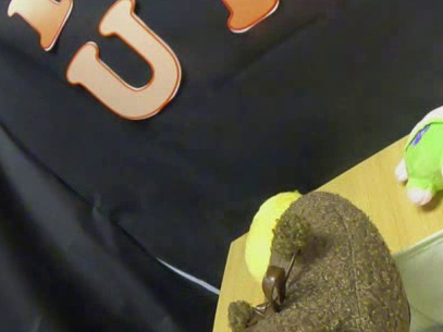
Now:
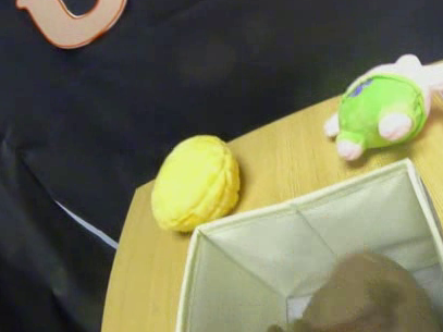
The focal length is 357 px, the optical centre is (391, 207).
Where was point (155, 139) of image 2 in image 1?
[243, 195]
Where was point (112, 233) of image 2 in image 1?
[215, 283]
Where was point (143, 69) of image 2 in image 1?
[215, 132]
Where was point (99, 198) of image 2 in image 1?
[196, 250]
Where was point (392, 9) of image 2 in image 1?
[437, 42]
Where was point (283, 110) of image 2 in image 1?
[358, 154]
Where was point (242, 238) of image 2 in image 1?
hidden
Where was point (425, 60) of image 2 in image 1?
out of view
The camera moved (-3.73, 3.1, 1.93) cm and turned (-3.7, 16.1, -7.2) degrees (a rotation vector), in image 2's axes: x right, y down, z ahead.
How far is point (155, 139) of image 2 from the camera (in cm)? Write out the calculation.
Same point in image 1: (243, 195)
Lens distortion: too large to triangulate
Depth ≈ 68.6 cm
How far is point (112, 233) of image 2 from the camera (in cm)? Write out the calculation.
Same point in image 1: (215, 283)
Lens distortion: too large to triangulate
Depth ≈ 83.1 cm
